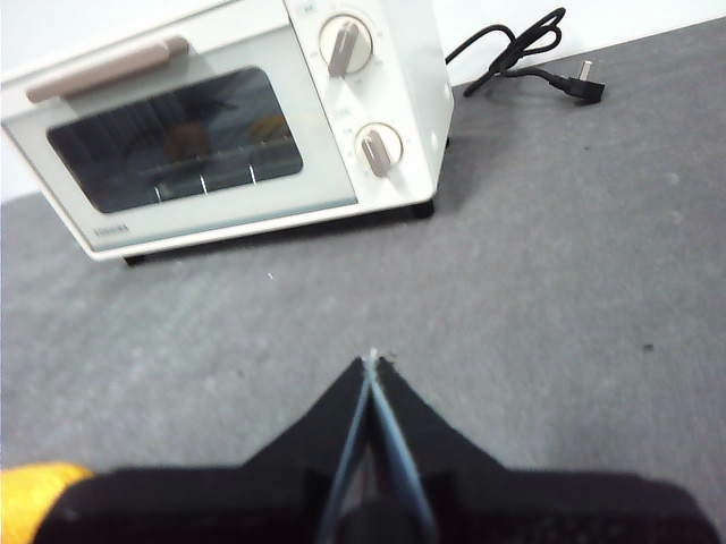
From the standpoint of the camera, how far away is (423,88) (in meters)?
0.415

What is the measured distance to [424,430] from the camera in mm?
91

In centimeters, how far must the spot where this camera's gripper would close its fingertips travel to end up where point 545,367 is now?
17.8

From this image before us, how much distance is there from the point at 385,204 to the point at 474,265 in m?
0.095

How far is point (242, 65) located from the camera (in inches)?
14.63

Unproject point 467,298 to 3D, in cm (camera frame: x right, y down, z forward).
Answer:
(6.4, 1.9, 34.0)

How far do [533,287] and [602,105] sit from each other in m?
0.287

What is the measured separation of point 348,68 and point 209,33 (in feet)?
0.336

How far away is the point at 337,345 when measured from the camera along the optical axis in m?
0.342

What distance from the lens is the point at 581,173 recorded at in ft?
1.389

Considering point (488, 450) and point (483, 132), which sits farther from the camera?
point (483, 132)

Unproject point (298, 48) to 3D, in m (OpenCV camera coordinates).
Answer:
(-0.051, -0.154, 0.356)

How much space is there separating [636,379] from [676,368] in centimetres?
1.9

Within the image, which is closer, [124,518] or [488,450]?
[124,518]

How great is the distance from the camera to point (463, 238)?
0.398m

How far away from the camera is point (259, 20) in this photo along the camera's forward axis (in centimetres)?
35.0

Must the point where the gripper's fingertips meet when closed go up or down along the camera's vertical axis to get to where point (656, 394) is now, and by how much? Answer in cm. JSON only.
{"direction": "down", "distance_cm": 2.9}

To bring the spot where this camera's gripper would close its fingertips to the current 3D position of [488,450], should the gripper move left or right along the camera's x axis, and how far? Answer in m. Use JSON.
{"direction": "right", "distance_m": 0.054}

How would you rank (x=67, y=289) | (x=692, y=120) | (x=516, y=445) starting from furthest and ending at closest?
(x=67, y=289) → (x=692, y=120) → (x=516, y=445)

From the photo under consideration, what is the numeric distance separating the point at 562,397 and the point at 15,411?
0.394m

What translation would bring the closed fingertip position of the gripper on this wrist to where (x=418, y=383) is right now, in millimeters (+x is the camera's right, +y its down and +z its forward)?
(25, 35, 169)

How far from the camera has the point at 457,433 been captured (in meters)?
0.090

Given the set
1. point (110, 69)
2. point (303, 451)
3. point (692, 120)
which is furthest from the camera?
point (692, 120)

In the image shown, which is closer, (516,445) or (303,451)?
(303,451)

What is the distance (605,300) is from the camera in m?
0.300

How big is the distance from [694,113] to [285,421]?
1.395ft

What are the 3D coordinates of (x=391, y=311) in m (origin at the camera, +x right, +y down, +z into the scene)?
(0.014, 0.028, 0.352)
